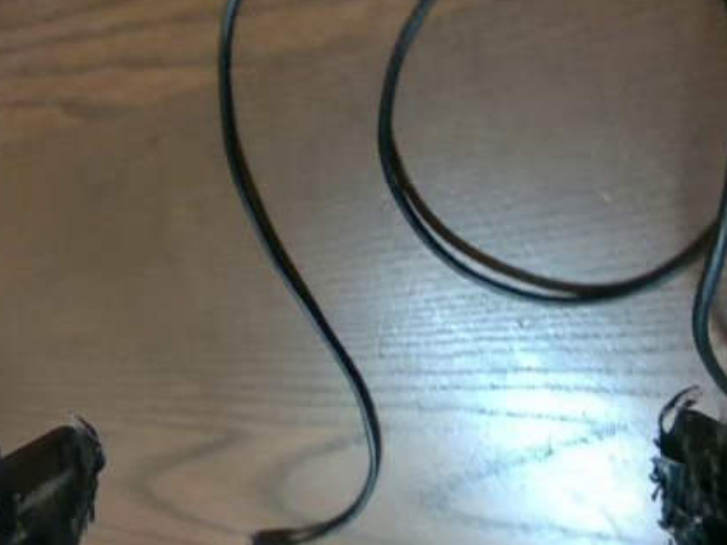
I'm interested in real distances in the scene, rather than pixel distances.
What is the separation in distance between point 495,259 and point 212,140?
5.40 inches

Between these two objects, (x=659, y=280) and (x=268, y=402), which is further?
(x=268, y=402)

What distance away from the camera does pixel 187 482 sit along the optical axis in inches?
13.49

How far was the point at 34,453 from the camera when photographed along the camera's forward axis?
0.263 ft

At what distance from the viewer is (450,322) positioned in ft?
0.83

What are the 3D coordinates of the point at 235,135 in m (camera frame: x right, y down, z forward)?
(-0.058, -0.061, 0.254)

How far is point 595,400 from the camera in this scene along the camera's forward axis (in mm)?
243

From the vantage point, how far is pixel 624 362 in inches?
9.20

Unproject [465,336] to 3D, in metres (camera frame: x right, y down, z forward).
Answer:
(0.045, 0.028, 0.252)

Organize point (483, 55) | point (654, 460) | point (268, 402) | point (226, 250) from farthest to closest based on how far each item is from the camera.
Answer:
point (268, 402)
point (226, 250)
point (654, 460)
point (483, 55)

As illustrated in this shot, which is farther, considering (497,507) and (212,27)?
(497,507)

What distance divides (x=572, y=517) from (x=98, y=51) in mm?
311

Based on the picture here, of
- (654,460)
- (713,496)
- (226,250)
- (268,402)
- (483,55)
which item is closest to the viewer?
(713,496)

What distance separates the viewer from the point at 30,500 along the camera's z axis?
7.8 cm

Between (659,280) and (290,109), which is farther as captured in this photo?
(290,109)

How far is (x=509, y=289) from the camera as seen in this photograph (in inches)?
9.11

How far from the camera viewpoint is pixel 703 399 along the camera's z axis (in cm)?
22.8

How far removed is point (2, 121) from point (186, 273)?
0.13 meters

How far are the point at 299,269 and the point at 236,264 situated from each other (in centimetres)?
3.4

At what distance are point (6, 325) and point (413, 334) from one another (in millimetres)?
258

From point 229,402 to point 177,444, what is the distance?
0.05m

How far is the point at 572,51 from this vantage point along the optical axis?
20.1cm

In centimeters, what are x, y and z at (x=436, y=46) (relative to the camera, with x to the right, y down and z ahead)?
(2.8, -8.6, 21.5)
